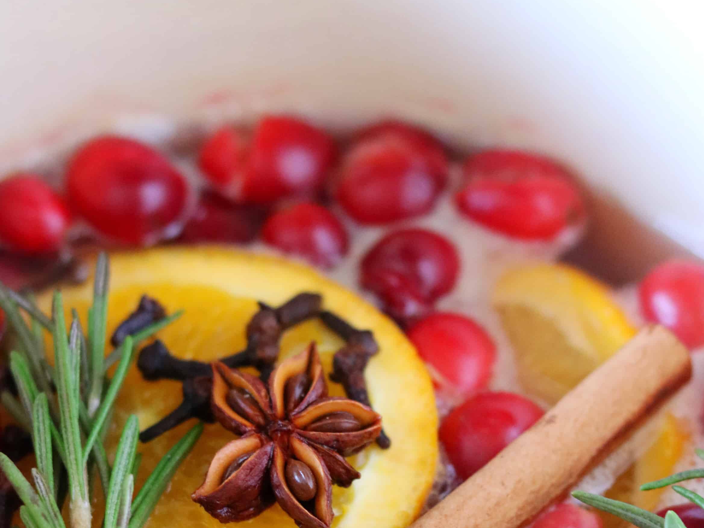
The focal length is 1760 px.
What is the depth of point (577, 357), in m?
0.251
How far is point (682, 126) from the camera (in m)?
0.254
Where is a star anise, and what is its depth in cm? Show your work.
Pixel: (284, 442)
Opposite edges: (222, 521), (326, 385)
Apparent size = √((326 - 222)² + (521 - 385)²) = 171 px
Real size ≈ 2.2 cm
Distance from the camera = focal length · real size / apparent size = 1760 · 2.2 / 171 = 22.6 cm
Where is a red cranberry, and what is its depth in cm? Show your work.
Pixel: (268, 159)
Opposite edges: (200, 165), (336, 154)
Apparent size = √((336 - 200)² + (165 - 154)²) = 136 px
Real size ≈ 2.1 cm
Distance from the camera = focal length · real size / apparent size = 1760 · 2.1 / 136 = 27.2 cm
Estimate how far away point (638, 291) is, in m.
0.264
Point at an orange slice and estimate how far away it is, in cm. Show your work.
Pixel: (572, 349)
Opposite edges: (520, 265), (658, 500)
Apparent size = √((658 - 520)² + (500 - 265)²) = 273 px
Real size ≈ 3.9 cm
Distance from the camera = focal length · real size / apparent size = 1760 · 3.9 / 273 = 25.1 cm
